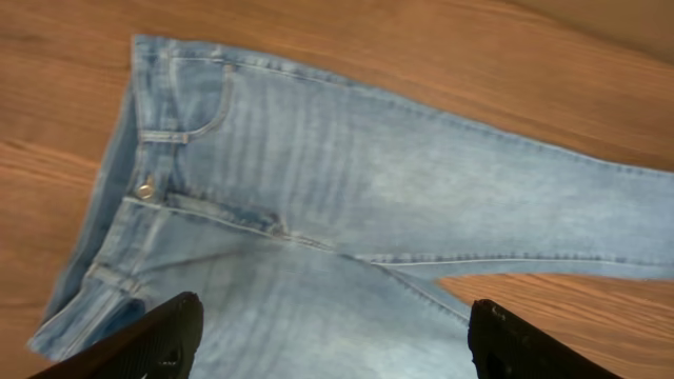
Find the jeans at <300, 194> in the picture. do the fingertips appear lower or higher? Lower
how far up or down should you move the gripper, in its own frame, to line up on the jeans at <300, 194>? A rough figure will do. Down 12 cm
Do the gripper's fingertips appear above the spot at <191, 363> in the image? Yes
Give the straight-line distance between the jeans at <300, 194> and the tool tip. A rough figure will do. About 33 cm
